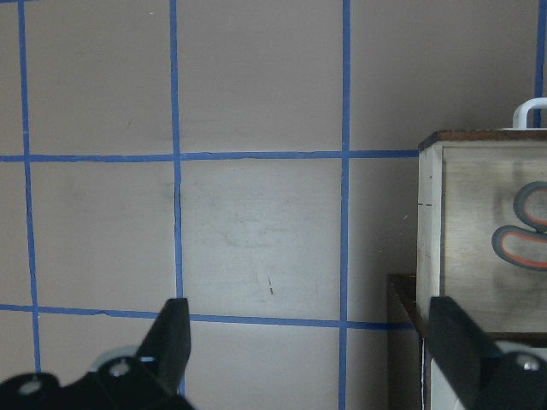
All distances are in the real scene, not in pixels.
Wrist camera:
The spot at pixel [433, 284] lies at a distance from the spot at pixel [98, 120] of about 50.1 cm.
The spot at pixel [192, 225] and the spot at pixel [220, 296] are 11.0 cm apart.
Relative to the camera, the spot at pixel [433, 284] sits at a depth of 38.0 cm.
Going straight from the spot at pixel [398, 142] to the spot at pixel [270, 246] covers 22.5 cm.
The depth of the spot at pixel [192, 225] is 57.8 cm.
